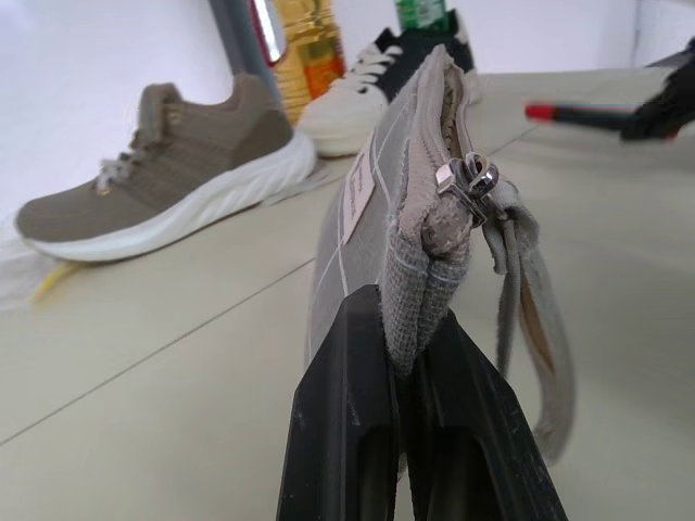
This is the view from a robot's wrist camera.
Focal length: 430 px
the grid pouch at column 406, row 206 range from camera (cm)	6.8
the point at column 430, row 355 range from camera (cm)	6.6
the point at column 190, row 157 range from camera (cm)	36.2
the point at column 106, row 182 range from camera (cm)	35.9
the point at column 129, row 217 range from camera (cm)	35.6
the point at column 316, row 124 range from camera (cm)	45.8
